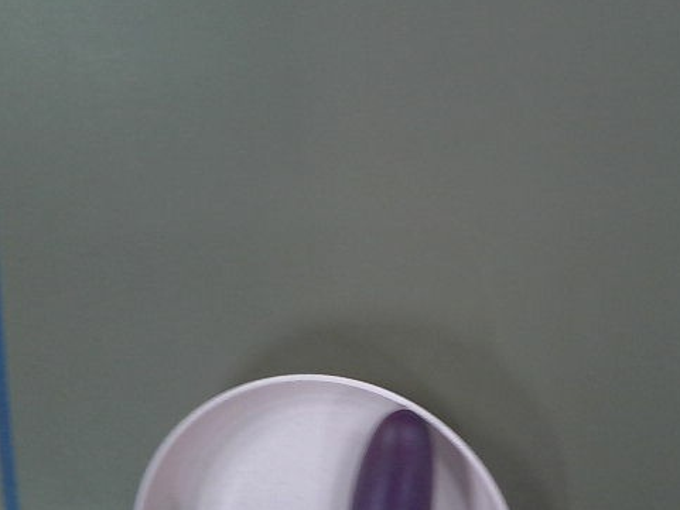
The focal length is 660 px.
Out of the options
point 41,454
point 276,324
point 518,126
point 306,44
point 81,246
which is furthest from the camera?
point 41,454

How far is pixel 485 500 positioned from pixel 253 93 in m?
0.230

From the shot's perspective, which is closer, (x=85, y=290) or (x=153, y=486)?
(x=153, y=486)

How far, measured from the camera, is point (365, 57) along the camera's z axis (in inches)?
12.46

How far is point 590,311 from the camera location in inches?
11.88

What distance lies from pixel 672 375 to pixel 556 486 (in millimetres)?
79

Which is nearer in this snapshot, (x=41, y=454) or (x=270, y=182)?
(x=270, y=182)

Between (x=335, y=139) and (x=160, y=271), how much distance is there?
12.1 centimetres

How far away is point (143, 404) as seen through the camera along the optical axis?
375 millimetres

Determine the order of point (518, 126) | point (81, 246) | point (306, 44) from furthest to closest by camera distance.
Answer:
point (81, 246)
point (306, 44)
point (518, 126)

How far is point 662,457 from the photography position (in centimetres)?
30.1

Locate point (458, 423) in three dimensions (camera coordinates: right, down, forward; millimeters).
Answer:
(60, 85, 326)

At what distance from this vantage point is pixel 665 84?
281mm

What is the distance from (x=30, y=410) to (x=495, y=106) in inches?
12.40

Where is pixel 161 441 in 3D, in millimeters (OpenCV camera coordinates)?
(-100, 105, 375)

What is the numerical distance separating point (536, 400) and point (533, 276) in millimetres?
62

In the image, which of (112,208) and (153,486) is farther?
(112,208)

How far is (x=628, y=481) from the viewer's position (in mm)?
306

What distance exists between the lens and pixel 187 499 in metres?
0.349

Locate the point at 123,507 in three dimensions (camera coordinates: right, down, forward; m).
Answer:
(-0.125, 0.147, 0.387)

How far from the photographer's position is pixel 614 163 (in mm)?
291

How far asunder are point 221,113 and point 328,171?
64 mm

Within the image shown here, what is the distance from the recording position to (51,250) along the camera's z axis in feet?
1.241
